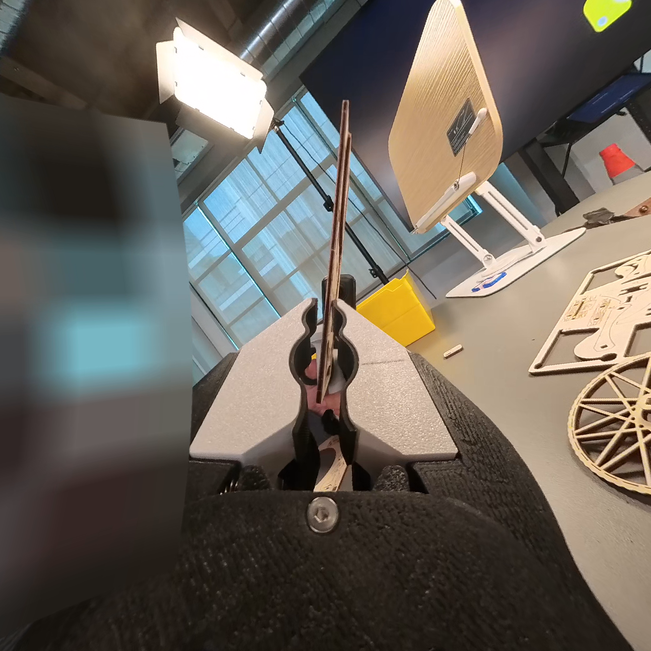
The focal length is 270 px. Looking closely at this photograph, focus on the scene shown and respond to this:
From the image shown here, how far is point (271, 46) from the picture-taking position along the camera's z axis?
2.08m

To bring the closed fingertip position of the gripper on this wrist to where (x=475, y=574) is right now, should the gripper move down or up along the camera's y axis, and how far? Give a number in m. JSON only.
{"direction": "down", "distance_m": 0.053}

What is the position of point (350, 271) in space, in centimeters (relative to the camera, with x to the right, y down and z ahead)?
(27.6, -58.8, 298.7)

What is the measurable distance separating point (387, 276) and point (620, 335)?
9.209 feet

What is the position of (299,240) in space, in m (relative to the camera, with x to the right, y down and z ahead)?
(-0.293, -0.946, 3.042)

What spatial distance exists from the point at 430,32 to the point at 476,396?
49.9 centimetres

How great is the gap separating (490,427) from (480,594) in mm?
38

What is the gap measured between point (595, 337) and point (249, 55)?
2863mm

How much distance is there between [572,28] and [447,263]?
1751 millimetres

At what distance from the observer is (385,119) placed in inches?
52.73

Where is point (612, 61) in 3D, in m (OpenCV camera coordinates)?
(1.150, -1.058, 1.096)

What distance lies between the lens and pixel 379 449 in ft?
0.22

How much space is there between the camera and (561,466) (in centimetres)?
12.7

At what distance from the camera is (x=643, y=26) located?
3.453 ft

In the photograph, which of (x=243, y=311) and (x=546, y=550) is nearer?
(x=546, y=550)

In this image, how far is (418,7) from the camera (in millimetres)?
1213

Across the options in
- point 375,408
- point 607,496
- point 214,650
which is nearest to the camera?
point 214,650

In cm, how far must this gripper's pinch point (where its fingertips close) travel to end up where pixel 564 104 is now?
170.9

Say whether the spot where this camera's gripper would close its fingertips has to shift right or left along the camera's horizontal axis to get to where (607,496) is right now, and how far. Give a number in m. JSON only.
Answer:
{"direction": "right", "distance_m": 0.109}

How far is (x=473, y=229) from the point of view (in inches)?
104.35

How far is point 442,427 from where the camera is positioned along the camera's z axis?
7.0 centimetres

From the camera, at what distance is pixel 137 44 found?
1.96 metres

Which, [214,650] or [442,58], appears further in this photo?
[442,58]

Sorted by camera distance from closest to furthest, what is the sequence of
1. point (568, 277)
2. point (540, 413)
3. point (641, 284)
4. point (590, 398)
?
point (590, 398) < point (540, 413) < point (641, 284) < point (568, 277)

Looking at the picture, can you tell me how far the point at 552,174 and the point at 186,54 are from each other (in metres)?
1.55

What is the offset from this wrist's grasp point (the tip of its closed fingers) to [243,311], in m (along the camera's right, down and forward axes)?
(-0.998, -0.163, 3.191)

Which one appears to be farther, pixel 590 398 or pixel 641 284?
pixel 641 284
